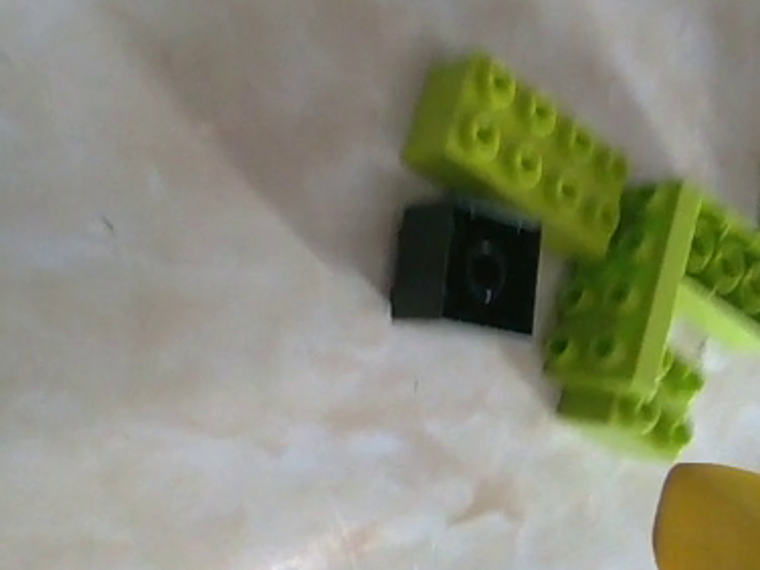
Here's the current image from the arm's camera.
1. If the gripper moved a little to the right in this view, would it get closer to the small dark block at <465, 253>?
Yes.
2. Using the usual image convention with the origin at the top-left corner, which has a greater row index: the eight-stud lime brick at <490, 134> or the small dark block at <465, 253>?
The small dark block.
